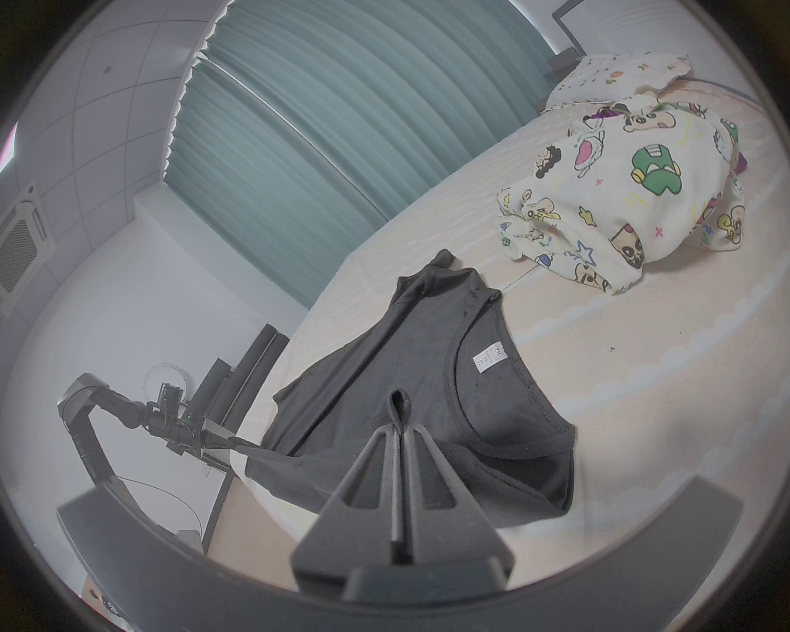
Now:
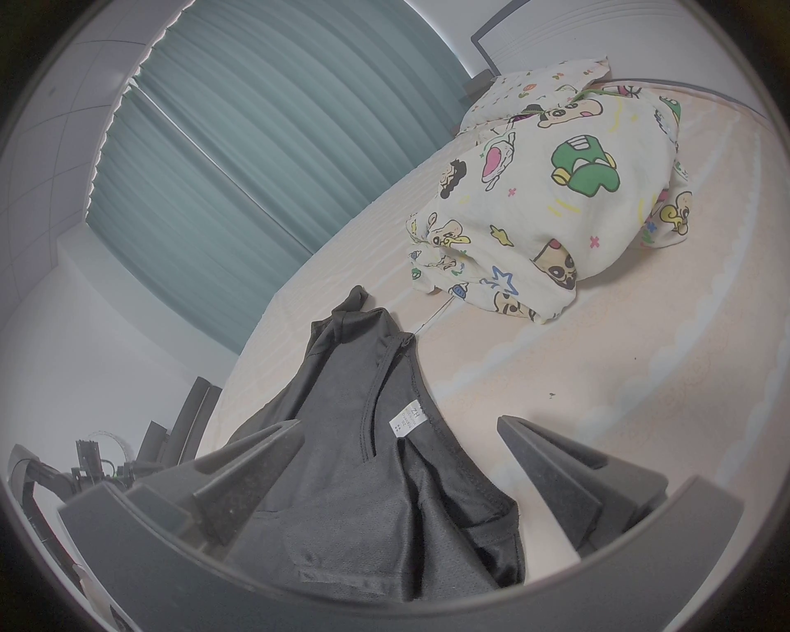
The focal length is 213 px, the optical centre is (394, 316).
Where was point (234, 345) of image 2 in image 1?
[304, 299]
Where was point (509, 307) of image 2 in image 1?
[586, 277]
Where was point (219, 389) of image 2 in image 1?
[285, 336]
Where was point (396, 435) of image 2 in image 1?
[478, 368]
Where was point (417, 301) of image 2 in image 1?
[503, 266]
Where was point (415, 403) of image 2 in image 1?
[498, 344]
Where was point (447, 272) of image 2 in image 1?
[535, 243]
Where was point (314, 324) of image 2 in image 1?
[400, 278]
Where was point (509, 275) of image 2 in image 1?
[590, 250]
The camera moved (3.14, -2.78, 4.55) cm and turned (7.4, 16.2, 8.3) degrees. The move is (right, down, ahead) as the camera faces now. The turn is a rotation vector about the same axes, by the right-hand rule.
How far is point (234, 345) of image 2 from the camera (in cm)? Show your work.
Same point in image 1: (304, 299)
Lens distortion: too large to triangulate
Estimated depth ≈ 216.0 cm
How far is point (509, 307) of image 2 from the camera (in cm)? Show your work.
Same point in image 1: (586, 277)
Lens distortion: too large to triangulate
Estimated depth ≈ 16.0 cm
